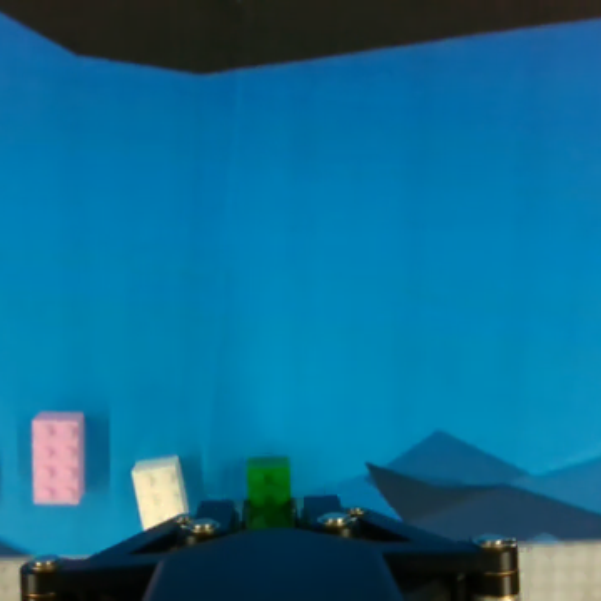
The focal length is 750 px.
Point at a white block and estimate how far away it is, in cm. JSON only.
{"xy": [157, 473], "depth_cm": 27.6}
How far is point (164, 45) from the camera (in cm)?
25.8
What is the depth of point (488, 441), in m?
0.28
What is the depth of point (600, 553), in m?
0.29
